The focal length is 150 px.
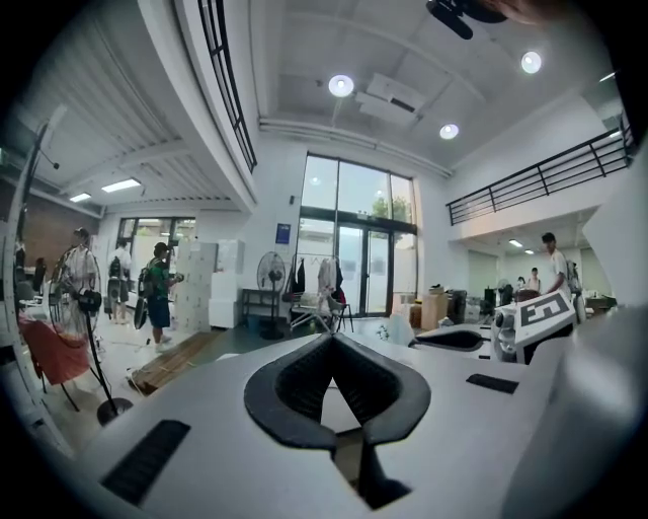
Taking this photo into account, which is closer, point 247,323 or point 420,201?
point 247,323

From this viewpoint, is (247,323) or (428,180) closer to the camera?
(247,323)

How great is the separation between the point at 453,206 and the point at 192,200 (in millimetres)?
7424

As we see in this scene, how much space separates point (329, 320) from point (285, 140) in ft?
15.30

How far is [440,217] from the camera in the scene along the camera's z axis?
4196 millimetres

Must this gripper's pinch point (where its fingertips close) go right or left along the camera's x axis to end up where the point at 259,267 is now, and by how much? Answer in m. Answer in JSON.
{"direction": "left", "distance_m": 1.266}

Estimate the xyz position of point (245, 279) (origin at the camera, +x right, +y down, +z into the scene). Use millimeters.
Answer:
(-1729, 445, 2983)

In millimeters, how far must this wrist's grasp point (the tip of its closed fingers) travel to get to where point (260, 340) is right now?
2553

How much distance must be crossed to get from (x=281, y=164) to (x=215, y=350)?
4015 millimetres

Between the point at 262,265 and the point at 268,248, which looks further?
the point at 268,248

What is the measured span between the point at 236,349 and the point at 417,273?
4638mm

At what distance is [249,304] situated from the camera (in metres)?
2.80

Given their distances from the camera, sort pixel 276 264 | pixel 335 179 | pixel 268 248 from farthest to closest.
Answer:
pixel 335 179
pixel 268 248
pixel 276 264

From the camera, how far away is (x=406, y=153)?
368.3 centimetres

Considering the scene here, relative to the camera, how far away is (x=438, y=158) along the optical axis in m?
4.24

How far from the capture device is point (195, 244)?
2422 millimetres

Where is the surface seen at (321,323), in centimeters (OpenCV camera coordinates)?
(-11.5, 122.4, 271.5)

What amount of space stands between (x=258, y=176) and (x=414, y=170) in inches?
183.77

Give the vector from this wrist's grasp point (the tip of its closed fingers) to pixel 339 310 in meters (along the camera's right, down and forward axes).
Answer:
(0.200, 0.856, 2.452)

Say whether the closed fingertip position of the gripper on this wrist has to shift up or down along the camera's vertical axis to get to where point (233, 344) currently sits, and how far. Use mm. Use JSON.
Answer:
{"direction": "down", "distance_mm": 1192}

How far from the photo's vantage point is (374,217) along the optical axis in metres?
4.04

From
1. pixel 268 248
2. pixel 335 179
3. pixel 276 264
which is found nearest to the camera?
pixel 276 264

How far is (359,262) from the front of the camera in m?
3.90

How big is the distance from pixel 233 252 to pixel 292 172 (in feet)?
7.66

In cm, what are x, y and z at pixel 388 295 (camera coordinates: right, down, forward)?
(164.2, 101.3, 393.0)

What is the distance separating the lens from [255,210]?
10.392 feet

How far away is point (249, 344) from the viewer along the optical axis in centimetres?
191.8
